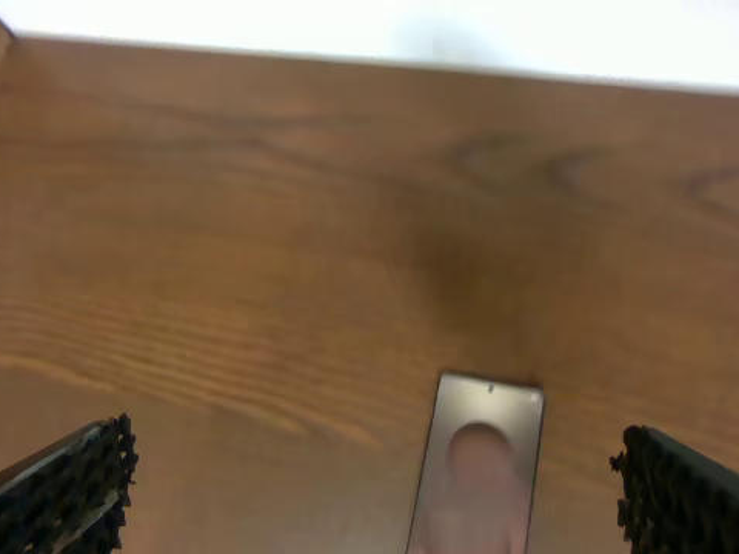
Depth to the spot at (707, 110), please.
Maybe 0.421 m.
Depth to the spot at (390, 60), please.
Maybe 0.489 m.
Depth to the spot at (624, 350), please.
Maybe 0.359 m.
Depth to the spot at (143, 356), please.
Maybe 0.412 m.
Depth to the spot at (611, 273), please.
Maybe 0.381 m.
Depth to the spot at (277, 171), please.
Maybe 0.460 m.
